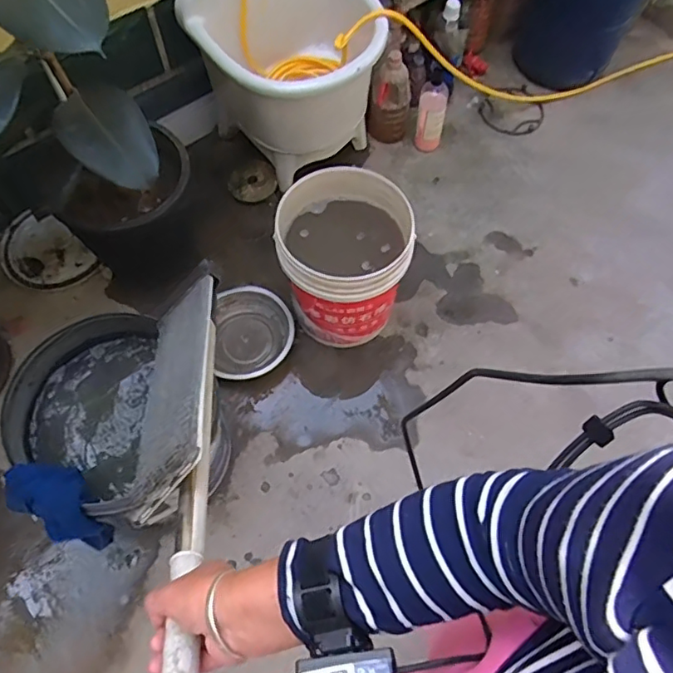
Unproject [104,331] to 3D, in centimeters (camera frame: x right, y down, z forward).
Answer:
(-47.5, -0.9, 114.8)

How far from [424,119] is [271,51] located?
582 millimetres

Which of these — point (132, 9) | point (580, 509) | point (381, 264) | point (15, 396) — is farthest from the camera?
point (132, 9)

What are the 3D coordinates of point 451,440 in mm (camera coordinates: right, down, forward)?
(300, 272, 1461)

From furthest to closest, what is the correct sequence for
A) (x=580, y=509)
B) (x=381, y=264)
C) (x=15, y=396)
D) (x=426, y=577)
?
1. (x=381, y=264)
2. (x=15, y=396)
3. (x=426, y=577)
4. (x=580, y=509)

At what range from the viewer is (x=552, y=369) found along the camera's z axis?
1.510 m

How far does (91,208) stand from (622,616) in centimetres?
137.3

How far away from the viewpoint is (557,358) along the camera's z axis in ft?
4.910

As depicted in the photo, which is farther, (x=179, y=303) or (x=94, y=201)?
(x=94, y=201)

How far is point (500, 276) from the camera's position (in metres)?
1.632

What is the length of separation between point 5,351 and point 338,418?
87.7cm

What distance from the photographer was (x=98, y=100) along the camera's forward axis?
40.17 inches

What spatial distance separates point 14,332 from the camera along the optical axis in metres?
1.521

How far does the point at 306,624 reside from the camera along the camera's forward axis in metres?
0.398

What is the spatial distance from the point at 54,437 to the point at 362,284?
0.689 meters

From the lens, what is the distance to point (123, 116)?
101.9 cm

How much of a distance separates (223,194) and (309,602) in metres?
1.475

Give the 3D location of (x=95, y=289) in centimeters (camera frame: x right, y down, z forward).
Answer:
(-67.3, -13.1, 157.0)

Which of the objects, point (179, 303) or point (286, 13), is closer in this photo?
point (179, 303)

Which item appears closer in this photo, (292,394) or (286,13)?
(292,394)

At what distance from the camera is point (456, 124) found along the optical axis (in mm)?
1918

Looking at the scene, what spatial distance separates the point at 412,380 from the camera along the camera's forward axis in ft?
4.896

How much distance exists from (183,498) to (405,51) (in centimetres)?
164.0
